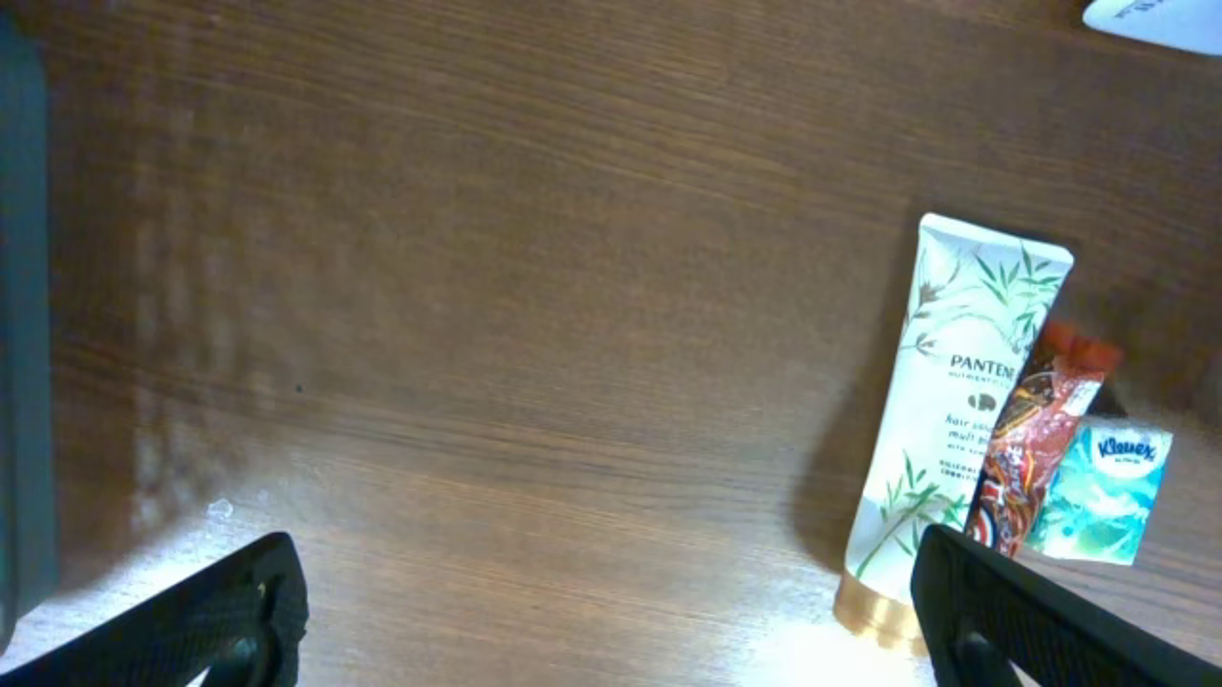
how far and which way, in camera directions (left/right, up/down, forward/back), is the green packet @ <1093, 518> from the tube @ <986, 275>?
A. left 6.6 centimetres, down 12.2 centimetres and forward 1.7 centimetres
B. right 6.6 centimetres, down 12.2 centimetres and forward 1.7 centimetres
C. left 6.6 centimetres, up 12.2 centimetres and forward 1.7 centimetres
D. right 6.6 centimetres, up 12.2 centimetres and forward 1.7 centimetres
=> B
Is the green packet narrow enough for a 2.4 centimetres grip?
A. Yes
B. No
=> B
